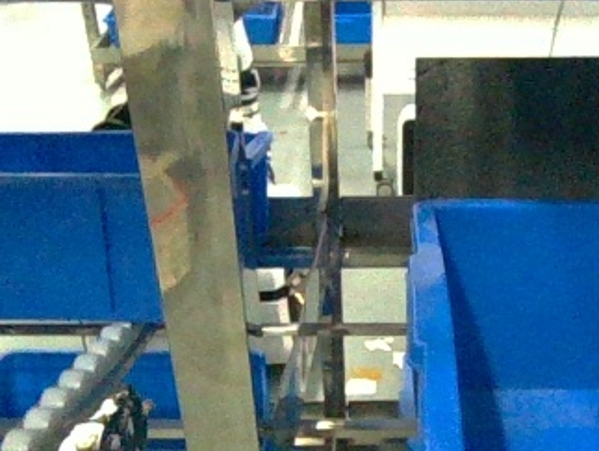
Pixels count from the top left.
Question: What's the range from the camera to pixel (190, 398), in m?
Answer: 0.354 m

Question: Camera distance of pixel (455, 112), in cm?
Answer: 56.0 cm

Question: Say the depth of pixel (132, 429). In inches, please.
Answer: 3.8 in

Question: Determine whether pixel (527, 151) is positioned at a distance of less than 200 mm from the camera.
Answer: no

